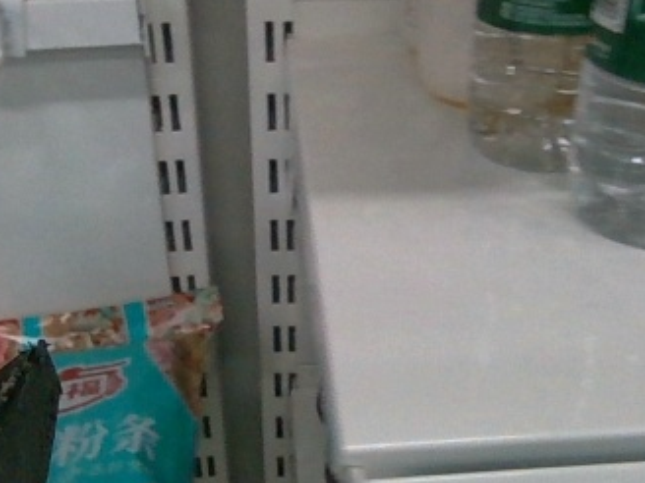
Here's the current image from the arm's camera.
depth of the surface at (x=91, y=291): 590 mm.
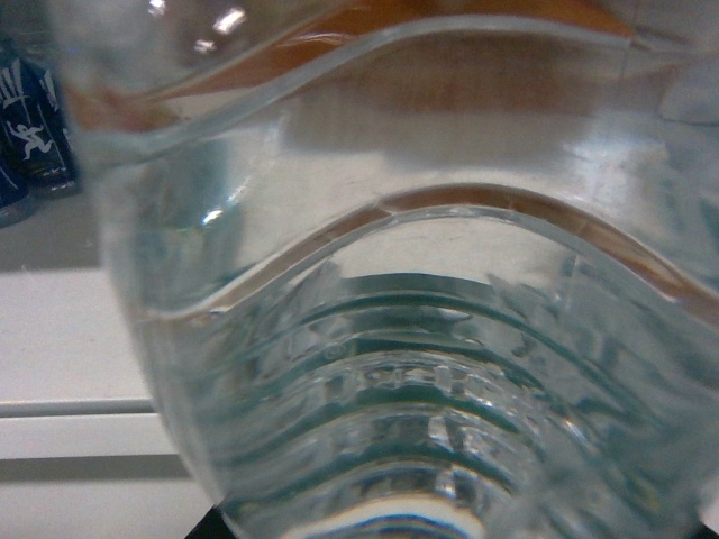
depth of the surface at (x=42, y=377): 281 mm.
